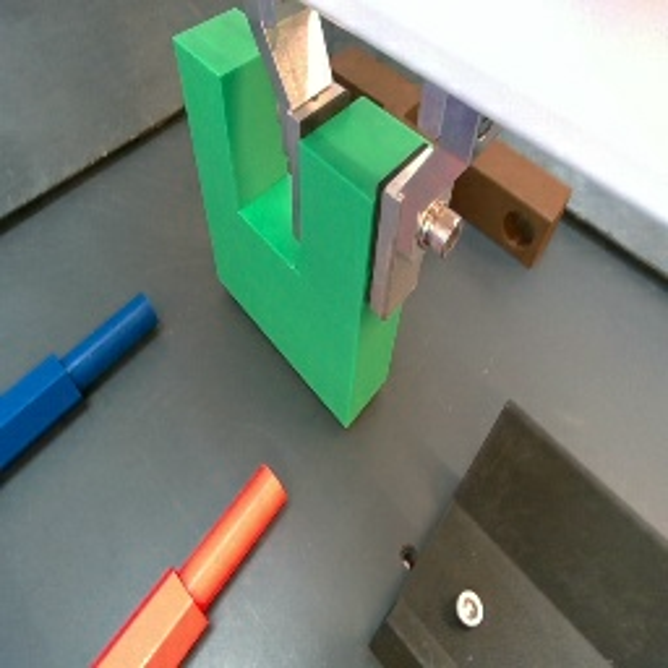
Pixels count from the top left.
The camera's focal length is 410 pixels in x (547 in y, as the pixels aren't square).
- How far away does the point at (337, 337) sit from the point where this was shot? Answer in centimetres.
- Around 16.9 cm.
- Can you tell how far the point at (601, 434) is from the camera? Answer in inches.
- Looks like 7.9 in.
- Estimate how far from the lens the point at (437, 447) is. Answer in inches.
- Roughly 7.7 in.
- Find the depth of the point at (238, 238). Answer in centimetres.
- I'd say 19.9 cm.
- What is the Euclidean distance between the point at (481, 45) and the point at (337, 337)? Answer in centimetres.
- Straight line: 10.9 cm.
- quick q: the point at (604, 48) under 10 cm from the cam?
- Yes.
